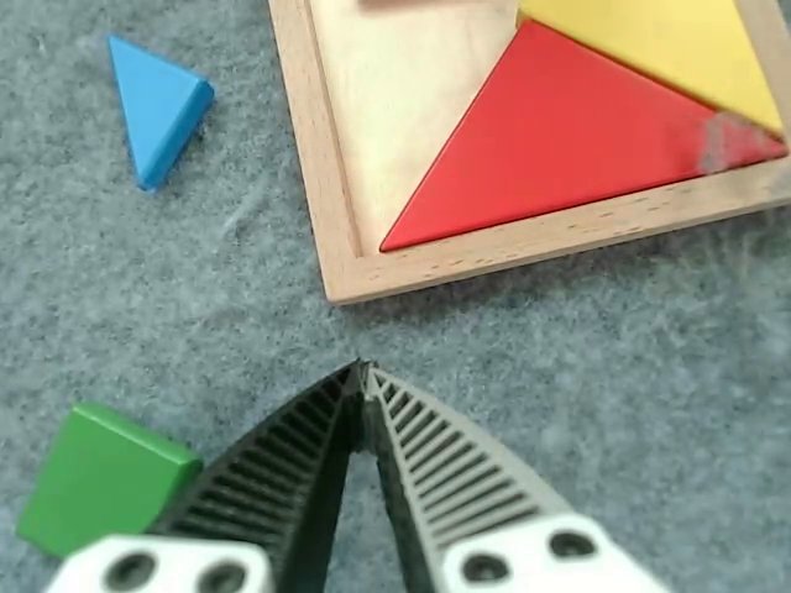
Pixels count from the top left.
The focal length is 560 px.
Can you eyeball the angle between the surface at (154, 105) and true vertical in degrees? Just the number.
88
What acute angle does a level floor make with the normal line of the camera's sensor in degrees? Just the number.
77
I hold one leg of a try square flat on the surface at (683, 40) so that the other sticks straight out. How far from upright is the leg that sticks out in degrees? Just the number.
1
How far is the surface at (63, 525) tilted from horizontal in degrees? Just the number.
3
